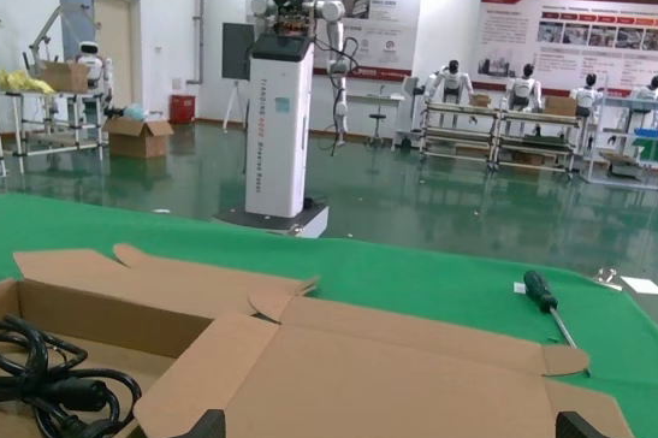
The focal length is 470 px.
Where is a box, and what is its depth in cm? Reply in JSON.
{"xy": [134, 138], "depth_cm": 505.5}
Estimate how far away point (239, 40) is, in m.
5.706
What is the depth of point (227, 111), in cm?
694.0
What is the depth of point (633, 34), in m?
5.890
